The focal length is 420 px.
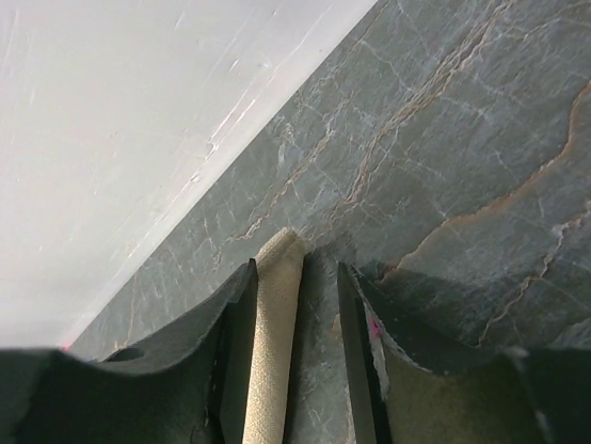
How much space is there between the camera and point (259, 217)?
204 millimetres

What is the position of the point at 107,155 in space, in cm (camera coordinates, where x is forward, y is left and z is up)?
(22.8, 10.3, 3.6)

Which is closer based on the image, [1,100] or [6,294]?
[1,100]

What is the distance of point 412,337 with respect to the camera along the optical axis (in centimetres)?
8.4

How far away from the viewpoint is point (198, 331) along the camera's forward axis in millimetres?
88

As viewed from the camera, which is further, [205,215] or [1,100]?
[205,215]

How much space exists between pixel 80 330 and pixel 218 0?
0.433m

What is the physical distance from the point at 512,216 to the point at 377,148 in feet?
0.178

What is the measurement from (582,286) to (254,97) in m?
0.163

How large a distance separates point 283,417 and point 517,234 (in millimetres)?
121

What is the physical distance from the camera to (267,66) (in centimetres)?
19.3

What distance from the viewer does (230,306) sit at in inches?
4.08

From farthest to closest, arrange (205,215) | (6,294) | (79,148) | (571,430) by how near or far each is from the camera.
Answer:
(6,294) > (205,215) > (79,148) > (571,430)

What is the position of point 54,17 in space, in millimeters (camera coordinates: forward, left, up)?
(148, 86, 73)

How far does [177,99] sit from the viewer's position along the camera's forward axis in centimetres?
20.1

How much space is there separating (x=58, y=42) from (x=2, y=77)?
3.0 cm

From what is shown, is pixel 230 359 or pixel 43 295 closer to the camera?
pixel 230 359

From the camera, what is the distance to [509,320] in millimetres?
109

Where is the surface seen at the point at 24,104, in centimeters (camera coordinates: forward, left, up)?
(18.1, 11.8, 5.1)

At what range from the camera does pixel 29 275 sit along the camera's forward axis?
1.130 ft

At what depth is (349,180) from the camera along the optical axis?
0.158 m

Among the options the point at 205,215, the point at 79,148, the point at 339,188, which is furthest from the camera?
the point at 205,215

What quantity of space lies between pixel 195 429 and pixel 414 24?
0.445ft
